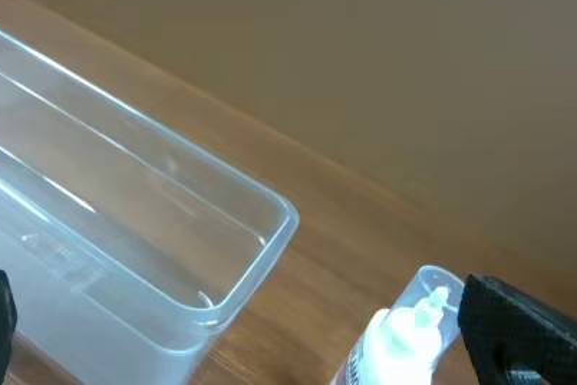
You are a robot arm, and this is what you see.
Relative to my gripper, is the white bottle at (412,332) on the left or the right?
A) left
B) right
B
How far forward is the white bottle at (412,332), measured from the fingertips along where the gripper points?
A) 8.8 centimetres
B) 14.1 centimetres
A
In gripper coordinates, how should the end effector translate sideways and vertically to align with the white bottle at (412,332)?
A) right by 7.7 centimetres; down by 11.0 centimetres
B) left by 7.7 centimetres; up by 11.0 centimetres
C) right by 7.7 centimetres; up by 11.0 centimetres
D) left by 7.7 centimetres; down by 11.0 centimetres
A
